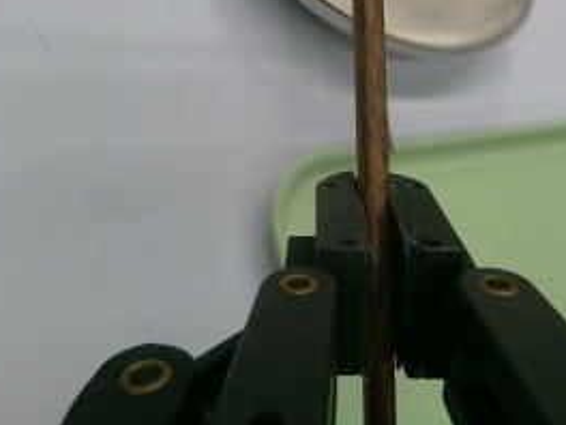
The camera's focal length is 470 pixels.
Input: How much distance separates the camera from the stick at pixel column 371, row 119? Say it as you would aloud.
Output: ninety-eight millimetres
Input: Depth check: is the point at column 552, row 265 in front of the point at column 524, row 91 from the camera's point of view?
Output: yes
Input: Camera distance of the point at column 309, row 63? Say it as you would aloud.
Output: two hundred thirty-one millimetres
